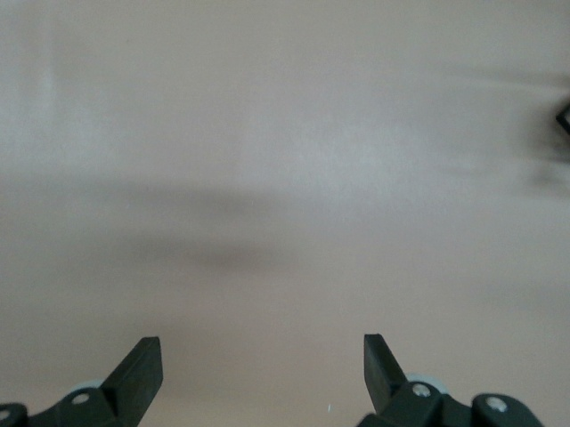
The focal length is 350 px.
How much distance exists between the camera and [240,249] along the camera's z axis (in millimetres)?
513

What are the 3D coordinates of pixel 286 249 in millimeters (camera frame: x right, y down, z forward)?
(-1, 51, 512)

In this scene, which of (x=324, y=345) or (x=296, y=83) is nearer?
(x=296, y=83)

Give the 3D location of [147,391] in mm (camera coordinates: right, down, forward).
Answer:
(-55, 69, 134)

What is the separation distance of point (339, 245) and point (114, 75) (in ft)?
1.33

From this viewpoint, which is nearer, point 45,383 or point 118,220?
point 118,220

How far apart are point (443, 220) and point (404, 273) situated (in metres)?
0.10

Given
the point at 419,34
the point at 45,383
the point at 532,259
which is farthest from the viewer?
the point at 45,383

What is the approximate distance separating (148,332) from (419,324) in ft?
1.37

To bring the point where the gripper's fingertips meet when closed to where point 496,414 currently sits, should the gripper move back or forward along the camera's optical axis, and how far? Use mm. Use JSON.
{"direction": "back", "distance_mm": 73}

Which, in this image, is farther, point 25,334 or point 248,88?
point 25,334

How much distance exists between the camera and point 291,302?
1.710 feet

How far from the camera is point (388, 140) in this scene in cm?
49.0

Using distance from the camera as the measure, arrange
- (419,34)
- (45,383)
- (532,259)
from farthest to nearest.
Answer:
(45,383) > (532,259) > (419,34)

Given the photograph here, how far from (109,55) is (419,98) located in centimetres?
44.0

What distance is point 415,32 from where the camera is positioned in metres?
0.47

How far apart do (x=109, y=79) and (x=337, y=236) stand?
396 mm

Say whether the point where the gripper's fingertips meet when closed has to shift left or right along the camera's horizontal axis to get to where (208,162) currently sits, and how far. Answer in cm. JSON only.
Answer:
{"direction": "left", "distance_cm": 10.2}

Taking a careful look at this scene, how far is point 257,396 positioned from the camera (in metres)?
0.54

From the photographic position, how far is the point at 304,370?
0.53 meters

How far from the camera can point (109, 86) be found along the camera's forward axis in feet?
1.59

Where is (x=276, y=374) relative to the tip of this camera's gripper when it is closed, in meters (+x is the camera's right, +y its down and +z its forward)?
(-0.006, 0.190, 0.372)

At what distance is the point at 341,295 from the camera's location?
1.703ft

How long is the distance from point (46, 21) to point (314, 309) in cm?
56.0

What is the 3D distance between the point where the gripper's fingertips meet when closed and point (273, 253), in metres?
0.35

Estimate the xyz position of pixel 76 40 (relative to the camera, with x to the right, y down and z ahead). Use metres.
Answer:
(-0.296, -0.245, 0.479)

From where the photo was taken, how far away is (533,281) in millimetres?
512
